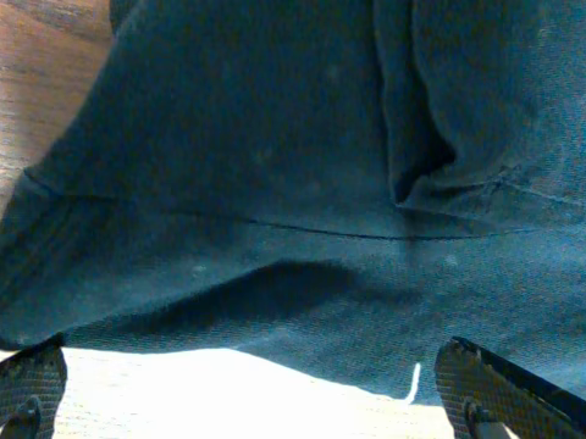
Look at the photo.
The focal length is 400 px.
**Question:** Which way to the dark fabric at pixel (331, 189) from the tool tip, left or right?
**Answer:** Right.

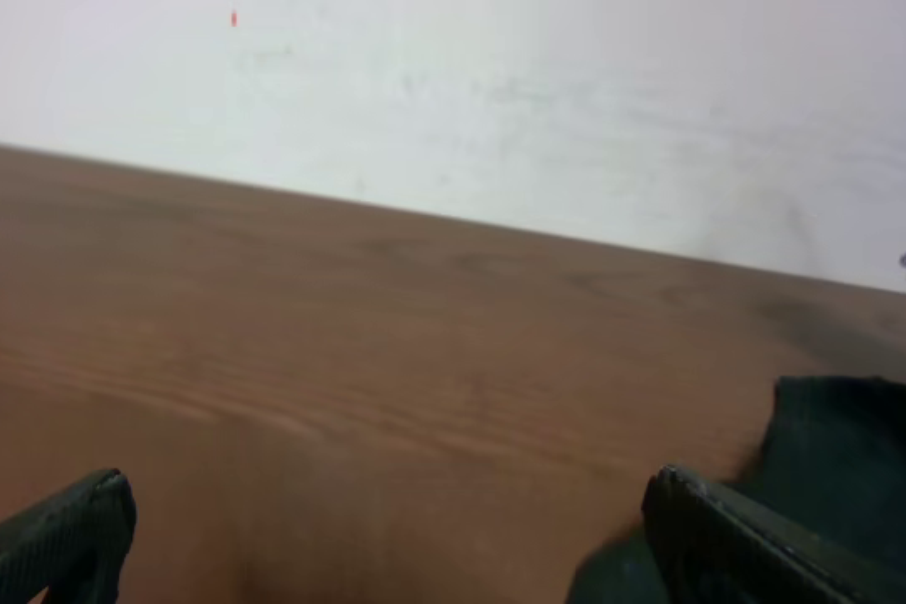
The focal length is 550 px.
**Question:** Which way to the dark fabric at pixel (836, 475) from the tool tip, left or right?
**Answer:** Right.

